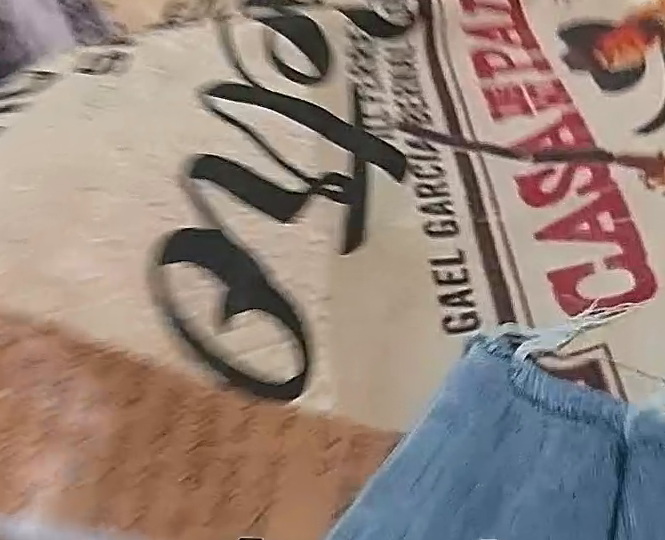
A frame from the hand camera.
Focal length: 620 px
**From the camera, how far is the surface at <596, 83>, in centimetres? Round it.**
26cm.

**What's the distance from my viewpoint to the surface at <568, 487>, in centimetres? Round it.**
15cm.

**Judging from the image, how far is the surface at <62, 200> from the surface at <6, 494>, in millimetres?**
104mm.

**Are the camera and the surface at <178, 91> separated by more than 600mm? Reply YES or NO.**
NO.

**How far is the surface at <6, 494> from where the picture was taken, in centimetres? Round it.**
16cm.

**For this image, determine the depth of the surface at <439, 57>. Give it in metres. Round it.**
0.29m.

